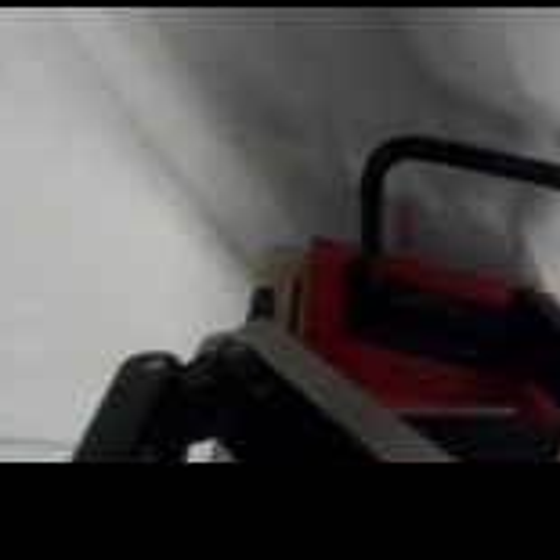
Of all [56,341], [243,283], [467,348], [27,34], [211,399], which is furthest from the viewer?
[56,341]

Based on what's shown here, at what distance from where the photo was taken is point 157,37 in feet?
0.570

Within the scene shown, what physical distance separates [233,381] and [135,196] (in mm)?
139

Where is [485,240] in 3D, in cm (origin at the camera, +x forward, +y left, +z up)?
(20.3, -9.9, 1.9)

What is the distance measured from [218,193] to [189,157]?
0.069 ft

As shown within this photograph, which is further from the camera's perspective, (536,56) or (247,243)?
(247,243)

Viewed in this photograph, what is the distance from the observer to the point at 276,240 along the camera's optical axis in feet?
0.708

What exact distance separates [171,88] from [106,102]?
3.1 cm

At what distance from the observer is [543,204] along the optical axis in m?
0.191

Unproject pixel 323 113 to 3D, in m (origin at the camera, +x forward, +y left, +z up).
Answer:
(0.182, -0.019, 0.072)

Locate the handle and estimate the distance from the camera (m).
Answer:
(514,236), 0.201 m

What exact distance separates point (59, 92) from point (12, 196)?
6.2 cm

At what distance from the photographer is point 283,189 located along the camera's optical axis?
0.662 ft

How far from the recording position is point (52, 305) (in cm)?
25.4

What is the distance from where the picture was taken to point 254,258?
223 millimetres

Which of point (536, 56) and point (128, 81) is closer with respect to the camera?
point (536, 56)

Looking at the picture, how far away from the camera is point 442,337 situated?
0.159m

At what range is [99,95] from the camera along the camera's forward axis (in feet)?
0.620
